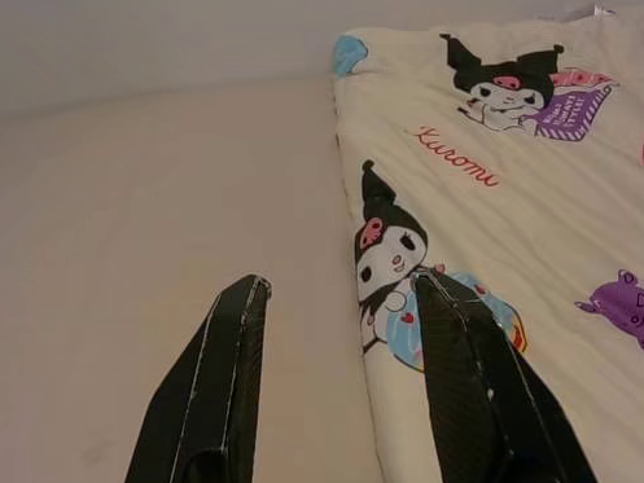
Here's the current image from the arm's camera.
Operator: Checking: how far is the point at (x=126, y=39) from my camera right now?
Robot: about 881 millimetres
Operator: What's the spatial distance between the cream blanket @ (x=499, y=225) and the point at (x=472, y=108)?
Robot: about 247 millimetres
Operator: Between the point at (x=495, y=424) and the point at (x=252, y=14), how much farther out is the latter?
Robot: about 802 millimetres
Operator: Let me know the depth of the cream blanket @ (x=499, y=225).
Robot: about 600 millimetres
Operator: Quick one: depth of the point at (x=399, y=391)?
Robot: about 440 millimetres
